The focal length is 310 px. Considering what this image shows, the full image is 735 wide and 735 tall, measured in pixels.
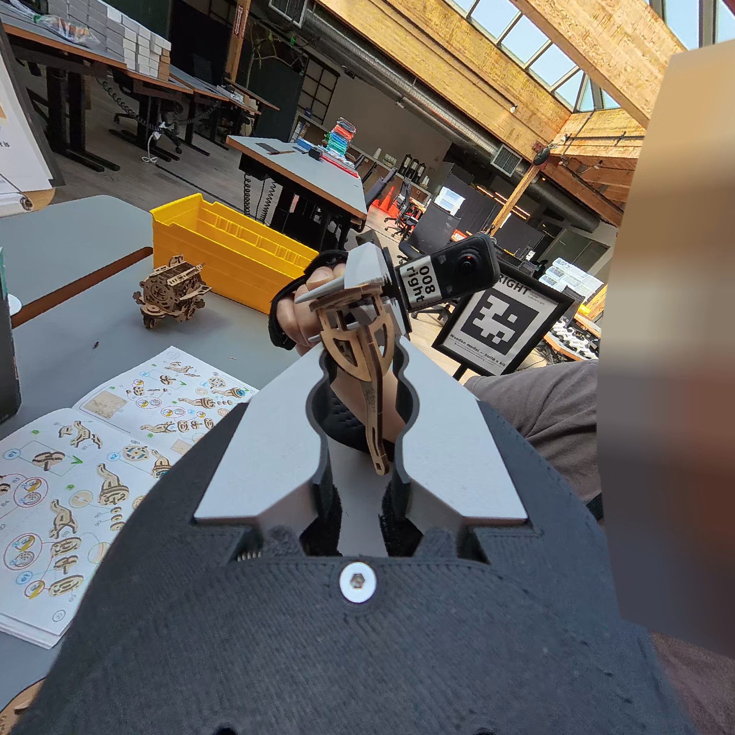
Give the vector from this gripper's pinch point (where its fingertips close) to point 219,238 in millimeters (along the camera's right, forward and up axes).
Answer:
(-340, 555, 282)

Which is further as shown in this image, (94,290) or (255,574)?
(94,290)

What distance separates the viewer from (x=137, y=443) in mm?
319

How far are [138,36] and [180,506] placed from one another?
3.633 m

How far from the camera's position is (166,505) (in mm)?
66

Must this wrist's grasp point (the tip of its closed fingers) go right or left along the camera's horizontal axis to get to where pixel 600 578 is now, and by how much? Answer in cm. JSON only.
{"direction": "right", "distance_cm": 4.1}

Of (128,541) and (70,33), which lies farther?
(70,33)

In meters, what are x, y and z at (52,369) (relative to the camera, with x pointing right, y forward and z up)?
(-0.348, 0.340, -0.002)

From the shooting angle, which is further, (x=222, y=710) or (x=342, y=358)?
(x=342, y=358)

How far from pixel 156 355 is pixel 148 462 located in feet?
0.573

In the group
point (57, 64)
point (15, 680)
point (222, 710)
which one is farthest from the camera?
point (57, 64)

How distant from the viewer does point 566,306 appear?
79.5cm

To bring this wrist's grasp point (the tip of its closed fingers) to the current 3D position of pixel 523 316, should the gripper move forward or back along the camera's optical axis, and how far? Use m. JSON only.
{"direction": "forward", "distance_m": 0.695}

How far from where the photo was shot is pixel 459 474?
0.072m

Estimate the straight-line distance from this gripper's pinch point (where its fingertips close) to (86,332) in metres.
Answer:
0.436

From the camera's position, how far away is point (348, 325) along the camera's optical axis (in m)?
0.129

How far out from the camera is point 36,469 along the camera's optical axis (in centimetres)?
25.8

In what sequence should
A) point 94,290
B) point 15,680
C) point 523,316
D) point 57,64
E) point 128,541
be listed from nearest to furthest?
point 128,541 < point 15,680 < point 94,290 < point 523,316 < point 57,64

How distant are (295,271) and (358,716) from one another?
2.606 feet

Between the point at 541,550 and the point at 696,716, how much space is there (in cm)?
32.6

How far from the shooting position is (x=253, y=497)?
6.8 centimetres

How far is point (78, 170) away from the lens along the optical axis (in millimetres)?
2279

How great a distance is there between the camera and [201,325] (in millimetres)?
513

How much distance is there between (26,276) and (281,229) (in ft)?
4.905

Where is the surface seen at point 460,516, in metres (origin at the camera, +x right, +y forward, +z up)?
(0.019, 0.063, -0.031)

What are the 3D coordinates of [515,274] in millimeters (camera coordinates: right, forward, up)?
(388, 806, 244)

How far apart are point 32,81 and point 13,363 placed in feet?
13.973
